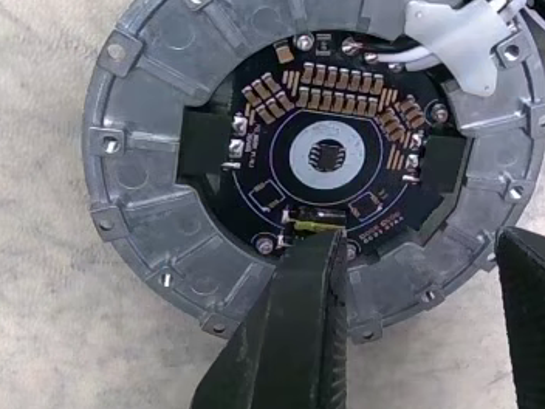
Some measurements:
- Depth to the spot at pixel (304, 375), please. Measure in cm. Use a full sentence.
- The distance between the lens and the spot at pixel (304, 375) is 6.5 cm.
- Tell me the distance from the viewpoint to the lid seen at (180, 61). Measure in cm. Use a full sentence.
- The picture puts the lid seen at (180, 61) at a depth of 9.4 cm.
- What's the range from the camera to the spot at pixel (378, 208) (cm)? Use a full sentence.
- The spot at pixel (378, 208) is at a depth of 11.2 cm.
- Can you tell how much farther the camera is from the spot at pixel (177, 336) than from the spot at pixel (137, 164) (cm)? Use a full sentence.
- Subtracting the depth of the spot at pixel (137, 164) from that of the spot at pixel (177, 336) gives 4.1 cm.
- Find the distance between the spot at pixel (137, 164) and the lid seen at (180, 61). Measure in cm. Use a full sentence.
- Between the spot at pixel (137, 164) and the lid seen at (180, 61), the distance is 1.8 cm.
